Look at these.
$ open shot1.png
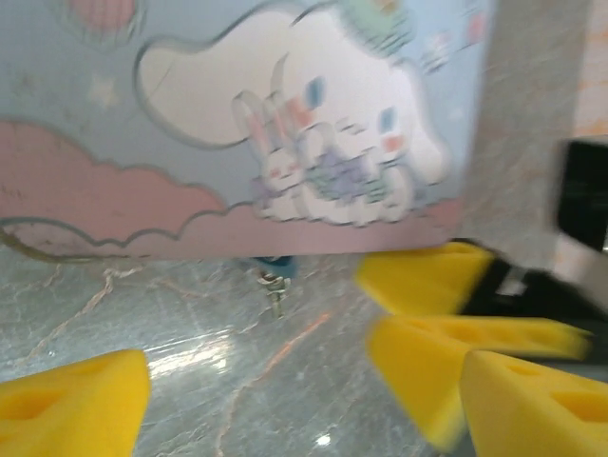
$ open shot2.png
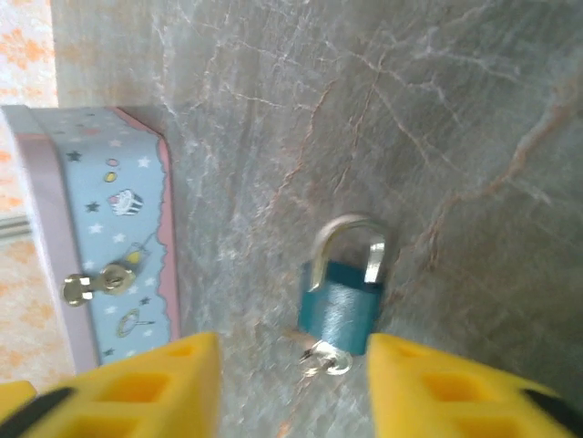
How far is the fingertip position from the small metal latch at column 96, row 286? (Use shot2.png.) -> Around 6.8 inches, I'd say.
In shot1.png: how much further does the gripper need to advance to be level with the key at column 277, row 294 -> That'd be 3.9 inches.
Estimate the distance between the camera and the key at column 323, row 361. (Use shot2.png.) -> Approximately 5.3 inches.
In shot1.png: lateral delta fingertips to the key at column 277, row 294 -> Estimate: 0.6 inches left.
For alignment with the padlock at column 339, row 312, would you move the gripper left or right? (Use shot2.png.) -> Right for the padlock at column 339, row 312.
